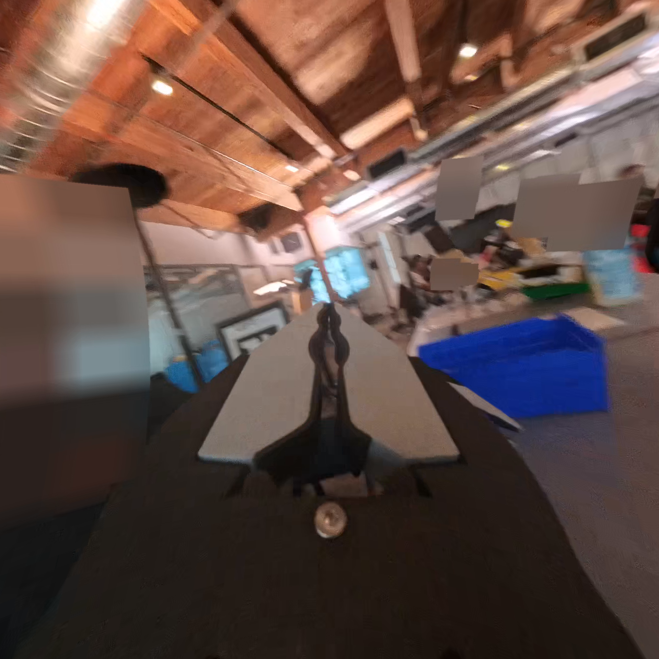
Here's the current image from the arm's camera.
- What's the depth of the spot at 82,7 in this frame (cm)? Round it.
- 120 centimetres.
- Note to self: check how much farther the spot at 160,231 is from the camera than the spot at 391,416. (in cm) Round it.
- 400 centimetres.
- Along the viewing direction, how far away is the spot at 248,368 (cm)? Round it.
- 9 centimetres.
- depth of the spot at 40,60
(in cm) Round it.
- 135 centimetres.
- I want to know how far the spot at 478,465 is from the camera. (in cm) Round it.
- 6 centimetres.
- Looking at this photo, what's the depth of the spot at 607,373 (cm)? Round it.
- 46 centimetres.
